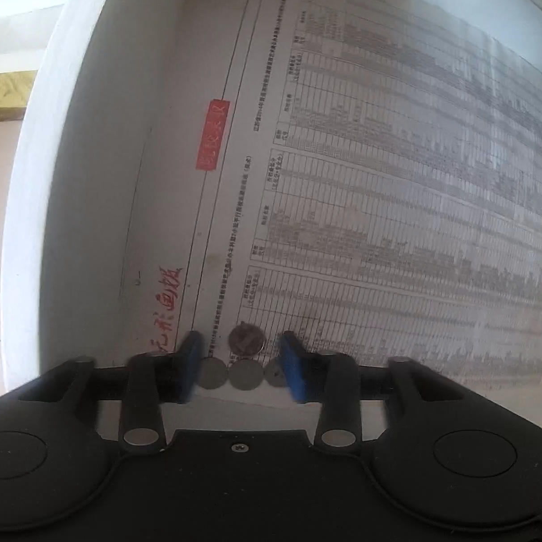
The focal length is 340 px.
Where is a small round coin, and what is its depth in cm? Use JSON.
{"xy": [246, 340], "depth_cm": 16.9}
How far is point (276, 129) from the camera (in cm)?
15.6
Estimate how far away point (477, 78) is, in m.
0.154
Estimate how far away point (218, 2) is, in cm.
14.6
